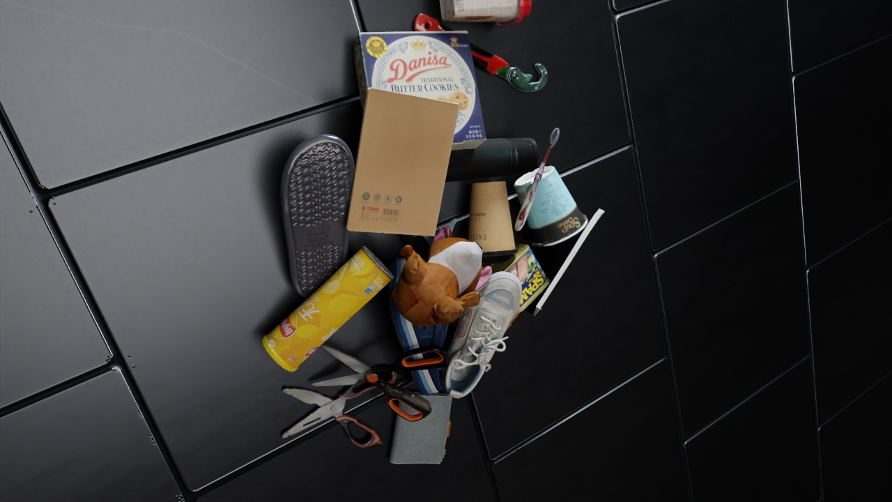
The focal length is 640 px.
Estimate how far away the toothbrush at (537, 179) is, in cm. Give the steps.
Edge pixels: (557, 128), (516, 231)
Physical size across the line of sight ≈ 19.0 cm
Apparent size = sqrt((557 - 516)^2 + (231 - 128)^2) = 111 px
Distance from the camera = focal length * physical size / apparent size = 640 * 19.0 / 111 = 109.5 cm
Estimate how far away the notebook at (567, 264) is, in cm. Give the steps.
Edge pixels: (602, 209), (533, 314)
Physical size across the line of sight ≈ 23.3 cm
Apparent size = sqrt((602 - 533)^2 + (314 - 209)^2) = 126 px
Distance from the camera = focal length * physical size / apparent size = 640 * 23.3 / 126 = 118.3 cm
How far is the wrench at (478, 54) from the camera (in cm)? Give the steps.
Edge pixels: (413, 27), (546, 84)
Physical size across the line of sight ≈ 24.5 cm
Apparent size = sqrt((546 - 413)^2 + (84 - 27)^2) = 145 px
Distance from the camera = focal length * physical size / apparent size = 640 * 24.5 / 145 = 108.1 cm
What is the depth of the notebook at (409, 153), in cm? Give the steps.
Edge pixels: (411, 95), (388, 234)
Physical size across the line of sight ≈ 20.8 cm
Apparent size = sqrt((411 - 388)^2 + (234 - 95)^2) = 141 px
Distance from the camera = focal length * physical size / apparent size = 640 * 20.8 / 141 = 94.4 cm
